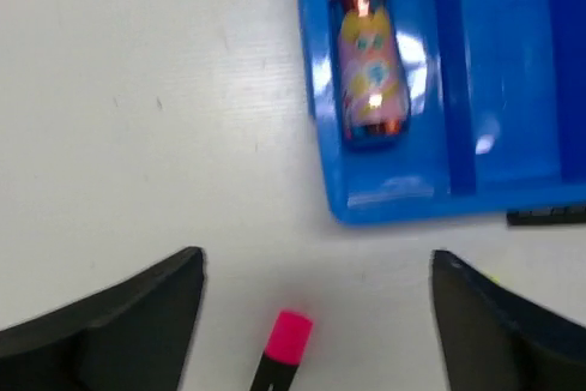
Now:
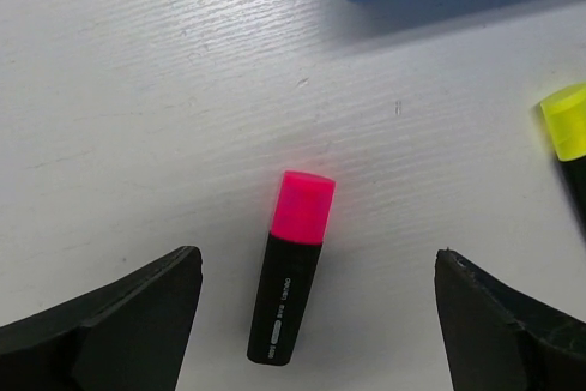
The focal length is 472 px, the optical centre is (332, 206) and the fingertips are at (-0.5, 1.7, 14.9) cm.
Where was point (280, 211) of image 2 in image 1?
[273, 338]
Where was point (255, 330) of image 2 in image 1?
out of view
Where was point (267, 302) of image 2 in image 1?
out of view
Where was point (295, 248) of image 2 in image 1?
[279, 365]
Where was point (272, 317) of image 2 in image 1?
out of view
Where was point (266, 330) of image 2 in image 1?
out of view
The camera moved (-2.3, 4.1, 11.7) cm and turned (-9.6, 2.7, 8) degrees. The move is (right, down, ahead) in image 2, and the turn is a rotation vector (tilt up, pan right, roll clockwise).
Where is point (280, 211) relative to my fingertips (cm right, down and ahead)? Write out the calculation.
In image 1: (273, 338)
Lens distortion: small
Without the rotation = (273, 338) rotated by (9.6, -2.7, -8) degrees = (266, 265)
Disparity in y = 265 - 211 = 54 px
Pixels from centre = 265 - 206 = 59 px
Depth = (focal length × move down - pixels from centre × move ahead) / disparity = (472 × 4.1 - 59 × 11.7) / 54 = (1935.2 - 690.3) / 54 = 1244.9 / 54 = 23.1 cm
Right of the camera = (x - centre x) × depth / focal length = (280 - 332) × 23.1 / 472 = -2.5 cm
Down from the camera = (y - centre y) × depth / focal length = (211 - 206) × 23.1 / 472 = 0.2 cm
From the fingertips = (right, down, depth) - fingertips = (-2.5, 0.2, 23.1) - (-0.5, 1.7, 14.9) = (-2.0, -1.5, 8.2) cm
Would the fingertips close on that exact spot? no
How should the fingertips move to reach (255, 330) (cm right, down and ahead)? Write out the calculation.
In image 1: out of view, so can't triangulate
Depth by eye ≈ 24.7 cm
Right of the camera = (x - centre x) × depth / focal length = (255 - 332) × 24.7 / 472 = -4.0 cm
Down from the camera = (y - centre y) × depth / focal length = (330 - 206) × 24.7 / 472 = 6.5 cm
From the fingertips = (right, down, depth) - fingertips = (-4.0, 6.5, 24.7) - (-0.5, 1.7, 14.9) = (-3.5, 4.8, 9.8) cm
Would the fingertips close on that exact spot? no
